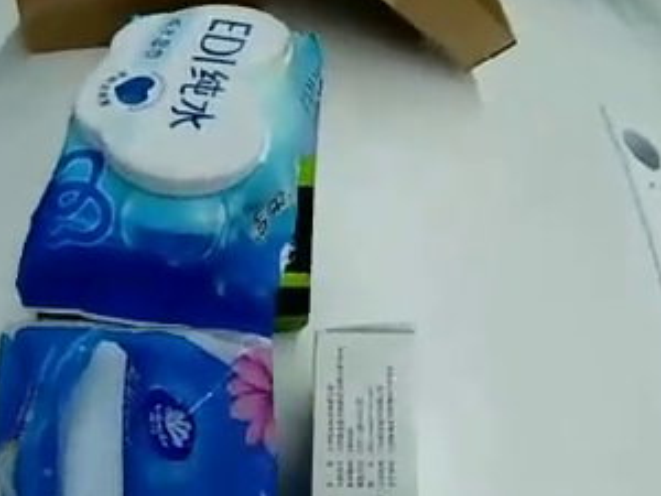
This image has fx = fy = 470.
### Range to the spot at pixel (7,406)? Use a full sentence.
Looking through the camera, the spot at pixel (7,406) is about 4.4 inches away.

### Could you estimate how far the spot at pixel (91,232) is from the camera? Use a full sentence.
The distance from the camera to the spot at pixel (91,232) is 5.2 inches.

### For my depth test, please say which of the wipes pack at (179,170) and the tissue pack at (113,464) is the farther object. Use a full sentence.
Between the wipes pack at (179,170) and the tissue pack at (113,464), the one lying at greater depth is the wipes pack.

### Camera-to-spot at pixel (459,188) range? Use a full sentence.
From the lens, the spot at pixel (459,188) is about 9.6 inches away.

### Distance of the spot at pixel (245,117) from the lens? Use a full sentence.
The camera is separated from the spot at pixel (245,117) by 6.0 inches.

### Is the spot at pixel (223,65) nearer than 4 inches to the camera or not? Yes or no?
No.

